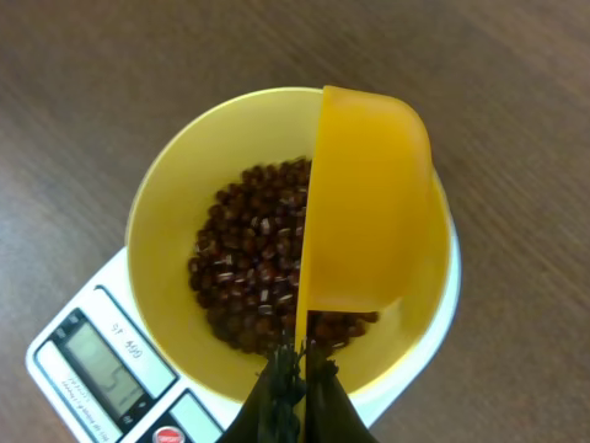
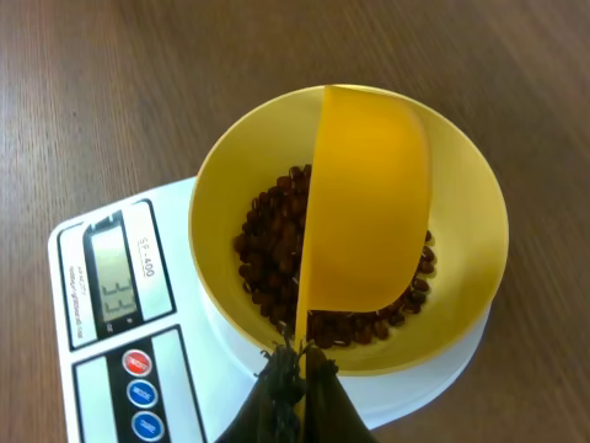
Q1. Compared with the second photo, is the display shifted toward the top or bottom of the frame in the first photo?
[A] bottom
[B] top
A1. A

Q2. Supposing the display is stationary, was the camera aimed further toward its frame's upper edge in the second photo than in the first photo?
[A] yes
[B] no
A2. B

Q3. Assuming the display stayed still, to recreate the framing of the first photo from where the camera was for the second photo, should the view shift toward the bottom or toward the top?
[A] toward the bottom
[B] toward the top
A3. B

